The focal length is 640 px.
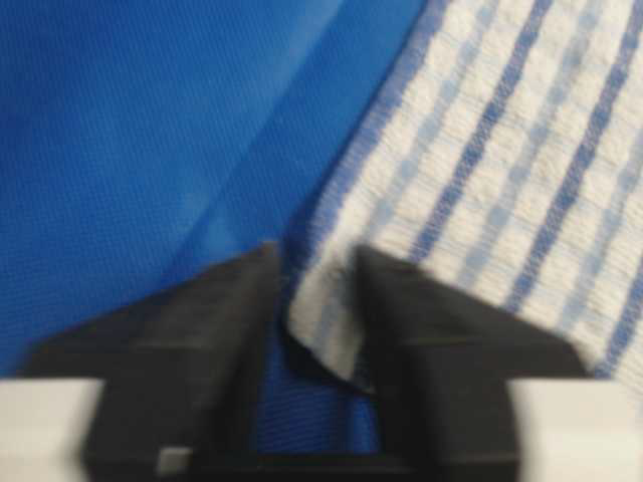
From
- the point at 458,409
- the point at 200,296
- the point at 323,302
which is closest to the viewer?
the point at 458,409

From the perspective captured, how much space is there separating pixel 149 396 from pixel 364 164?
10.7 cm

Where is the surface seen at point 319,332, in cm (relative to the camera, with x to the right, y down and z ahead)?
(0.2, 2.3, 15.5)

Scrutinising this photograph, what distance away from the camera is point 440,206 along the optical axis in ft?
0.562

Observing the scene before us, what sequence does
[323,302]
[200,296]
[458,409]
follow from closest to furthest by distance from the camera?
1. [458,409]
2. [200,296]
3. [323,302]

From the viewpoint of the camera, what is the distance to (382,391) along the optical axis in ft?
0.290

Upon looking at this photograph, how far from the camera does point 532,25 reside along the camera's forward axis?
186 mm

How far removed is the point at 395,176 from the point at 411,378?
0.291 ft

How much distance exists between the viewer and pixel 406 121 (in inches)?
6.93

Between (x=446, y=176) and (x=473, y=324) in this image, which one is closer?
(x=473, y=324)

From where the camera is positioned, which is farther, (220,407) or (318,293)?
(318,293)

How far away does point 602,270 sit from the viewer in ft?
0.553

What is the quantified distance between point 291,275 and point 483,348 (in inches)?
2.16

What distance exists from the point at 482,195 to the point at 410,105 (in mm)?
32

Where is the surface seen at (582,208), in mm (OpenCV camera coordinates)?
(74, -8, 173)

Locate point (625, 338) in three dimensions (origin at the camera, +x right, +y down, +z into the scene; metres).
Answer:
(0.081, 0.026, 0.164)

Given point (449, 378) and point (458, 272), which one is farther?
point (458, 272)

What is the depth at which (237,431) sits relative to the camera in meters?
0.089

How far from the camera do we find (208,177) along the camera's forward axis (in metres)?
0.173

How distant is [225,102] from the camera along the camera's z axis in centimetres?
17.8

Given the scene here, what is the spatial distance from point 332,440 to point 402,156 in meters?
0.076

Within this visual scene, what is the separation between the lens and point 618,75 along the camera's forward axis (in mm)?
183

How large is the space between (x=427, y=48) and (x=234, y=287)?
102mm
